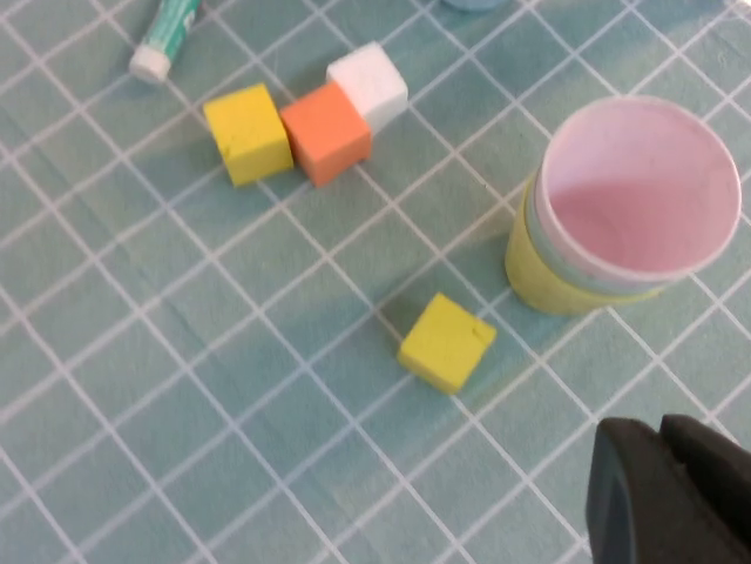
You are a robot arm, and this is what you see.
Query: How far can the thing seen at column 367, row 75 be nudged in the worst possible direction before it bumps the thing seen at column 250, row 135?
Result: about 1.3 inches
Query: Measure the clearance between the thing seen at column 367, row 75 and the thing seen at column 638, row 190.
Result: about 3.5 inches
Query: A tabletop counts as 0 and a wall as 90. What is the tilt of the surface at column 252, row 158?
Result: about 89 deg
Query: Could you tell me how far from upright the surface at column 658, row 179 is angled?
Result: about 4 deg
